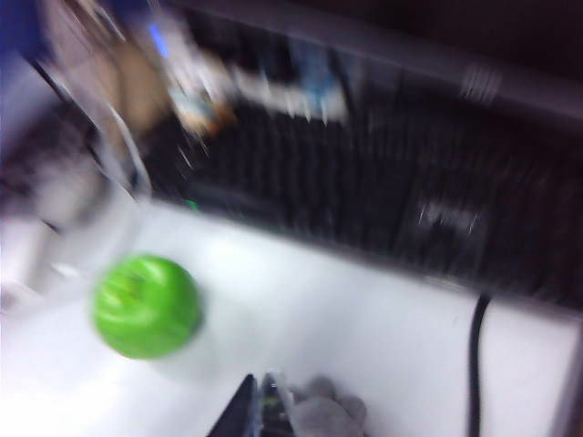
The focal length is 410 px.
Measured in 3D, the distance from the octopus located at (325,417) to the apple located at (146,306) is 0.150 m.
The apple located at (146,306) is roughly 0.081 m across.
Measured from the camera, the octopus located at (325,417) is 0.276 m away.
